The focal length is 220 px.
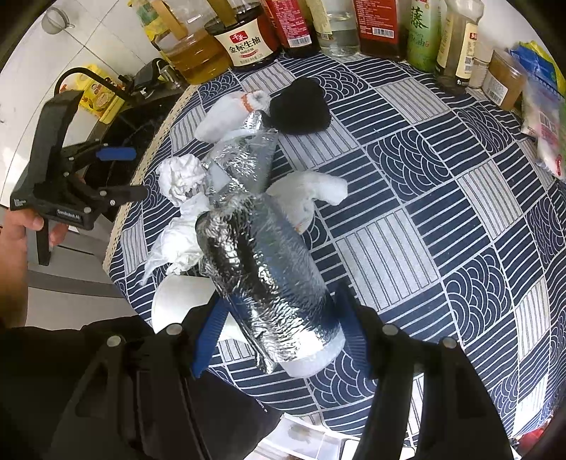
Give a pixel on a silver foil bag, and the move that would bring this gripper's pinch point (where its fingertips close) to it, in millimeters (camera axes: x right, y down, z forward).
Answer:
[261, 276], offset (-9, -19, -39)

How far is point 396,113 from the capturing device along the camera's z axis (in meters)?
0.197

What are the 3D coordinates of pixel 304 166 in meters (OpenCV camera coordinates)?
(0.025, -0.072, 0.217)

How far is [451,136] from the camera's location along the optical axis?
169 mm

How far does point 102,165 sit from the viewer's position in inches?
19.91

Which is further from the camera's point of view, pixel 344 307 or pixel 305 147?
pixel 305 147

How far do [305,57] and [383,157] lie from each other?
233 millimetres

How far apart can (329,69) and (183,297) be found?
0.339m

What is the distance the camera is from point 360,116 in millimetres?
210

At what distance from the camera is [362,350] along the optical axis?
69 millimetres

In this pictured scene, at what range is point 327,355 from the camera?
10.3cm

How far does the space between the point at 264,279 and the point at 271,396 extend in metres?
0.161

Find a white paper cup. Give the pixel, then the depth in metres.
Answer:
[183, 300], 0.153 metres

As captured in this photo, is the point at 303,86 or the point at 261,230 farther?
the point at 303,86

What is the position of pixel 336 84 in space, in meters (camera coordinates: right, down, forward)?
(0.075, -0.201, 0.233)

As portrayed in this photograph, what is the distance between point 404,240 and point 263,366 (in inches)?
5.99

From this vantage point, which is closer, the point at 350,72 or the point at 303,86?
the point at 303,86

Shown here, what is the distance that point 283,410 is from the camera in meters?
0.162

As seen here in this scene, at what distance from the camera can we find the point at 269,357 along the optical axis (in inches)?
3.99
